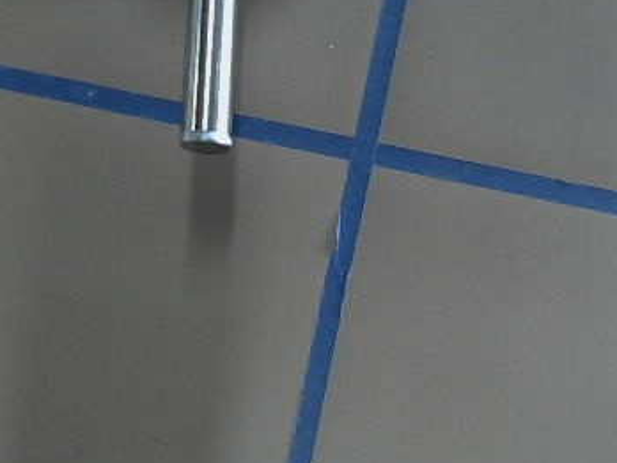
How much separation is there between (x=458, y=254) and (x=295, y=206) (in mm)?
73

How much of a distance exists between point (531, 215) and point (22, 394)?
229mm

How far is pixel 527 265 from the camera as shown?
34.7 cm

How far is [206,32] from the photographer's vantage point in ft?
0.999

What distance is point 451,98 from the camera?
1.155 ft

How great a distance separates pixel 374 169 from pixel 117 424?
0.154 metres

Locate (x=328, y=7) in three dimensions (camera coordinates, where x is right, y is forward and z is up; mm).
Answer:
(9, 356, 95)

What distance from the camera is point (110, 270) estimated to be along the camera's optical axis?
0.354 metres

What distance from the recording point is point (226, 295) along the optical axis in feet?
1.153

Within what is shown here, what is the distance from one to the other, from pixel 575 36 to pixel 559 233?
0.280 ft

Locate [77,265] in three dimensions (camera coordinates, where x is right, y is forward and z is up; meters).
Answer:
(-0.097, 0.355, -0.015)

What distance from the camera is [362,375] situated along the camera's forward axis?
34.7 cm

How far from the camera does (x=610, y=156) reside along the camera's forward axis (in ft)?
1.142

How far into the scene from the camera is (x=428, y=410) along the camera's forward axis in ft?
1.133

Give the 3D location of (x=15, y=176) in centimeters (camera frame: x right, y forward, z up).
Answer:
(-12.3, 35.8, 2.3)

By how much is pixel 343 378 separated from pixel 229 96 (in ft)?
0.419

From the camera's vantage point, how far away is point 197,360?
1.150 feet

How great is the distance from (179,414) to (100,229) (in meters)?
0.085
